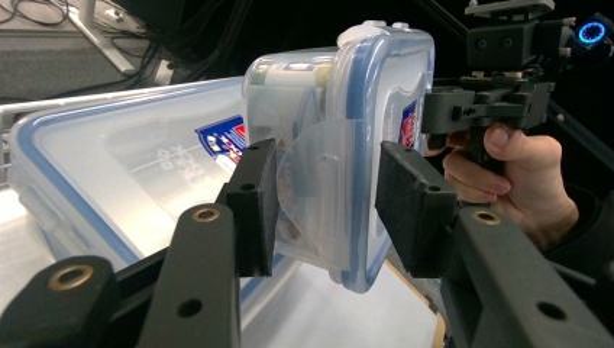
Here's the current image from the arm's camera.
Checking: how far is the surface at (274, 328) from my camera right now? 413 millimeters.
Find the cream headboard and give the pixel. No cream headboard in this image.
How far into the scene is the bigger lidded container at (109, 174), counting from the camera? 135 millimeters.
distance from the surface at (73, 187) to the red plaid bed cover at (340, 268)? Not in the image.
